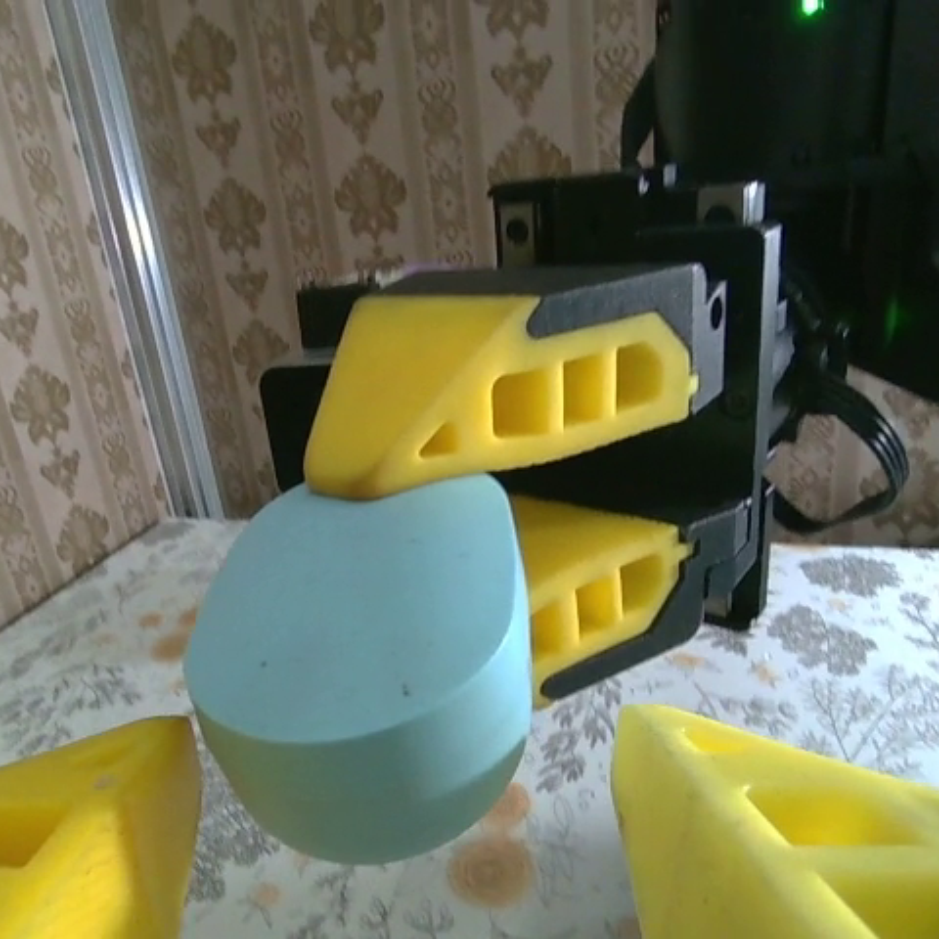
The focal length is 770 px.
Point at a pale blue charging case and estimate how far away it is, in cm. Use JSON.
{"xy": [355, 685], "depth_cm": 7.8}
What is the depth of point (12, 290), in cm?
65.6
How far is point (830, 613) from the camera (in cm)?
49.4
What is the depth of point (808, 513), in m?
0.625
